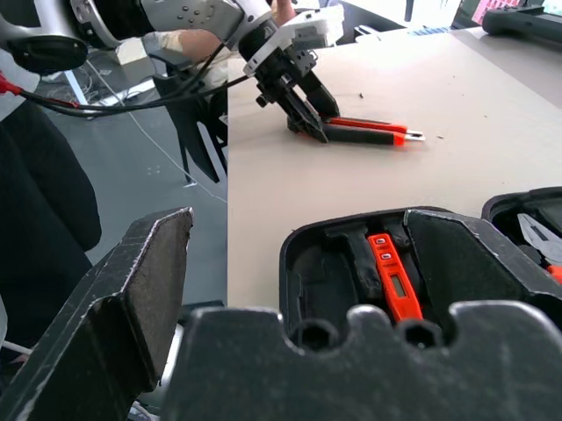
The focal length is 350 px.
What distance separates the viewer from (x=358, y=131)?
0.369 meters

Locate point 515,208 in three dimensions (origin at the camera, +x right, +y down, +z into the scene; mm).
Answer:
(179, 0, 259)

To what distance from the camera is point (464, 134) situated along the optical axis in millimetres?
376

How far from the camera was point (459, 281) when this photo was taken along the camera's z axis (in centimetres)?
7.5

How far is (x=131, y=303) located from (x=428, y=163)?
1.121 ft

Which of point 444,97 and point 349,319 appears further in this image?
point 444,97

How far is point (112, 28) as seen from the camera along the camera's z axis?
0.324 meters

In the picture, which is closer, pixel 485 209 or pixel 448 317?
pixel 448 317

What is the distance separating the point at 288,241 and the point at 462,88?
36.4 cm

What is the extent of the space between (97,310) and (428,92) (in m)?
0.490

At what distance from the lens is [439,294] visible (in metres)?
0.085

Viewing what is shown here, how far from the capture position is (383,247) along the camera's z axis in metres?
0.245

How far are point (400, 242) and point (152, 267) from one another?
0.212 meters

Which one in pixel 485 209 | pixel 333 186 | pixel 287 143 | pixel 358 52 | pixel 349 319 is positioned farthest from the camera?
pixel 358 52

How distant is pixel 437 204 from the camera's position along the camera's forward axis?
0.304 meters

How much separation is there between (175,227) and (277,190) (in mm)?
257

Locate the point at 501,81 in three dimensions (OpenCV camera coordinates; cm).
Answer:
(30.1, -17.0, 46.2)

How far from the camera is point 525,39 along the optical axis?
559mm

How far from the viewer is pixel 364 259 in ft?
0.787

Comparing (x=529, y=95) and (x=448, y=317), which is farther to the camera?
(x=529, y=95)

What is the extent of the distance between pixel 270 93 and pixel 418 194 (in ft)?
0.615

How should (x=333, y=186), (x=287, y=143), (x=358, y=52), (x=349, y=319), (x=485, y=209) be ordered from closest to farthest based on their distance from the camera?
(x=349, y=319) → (x=485, y=209) → (x=333, y=186) → (x=287, y=143) → (x=358, y=52)

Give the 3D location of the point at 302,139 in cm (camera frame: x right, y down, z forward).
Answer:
(2.9, -8.0, 40.2)
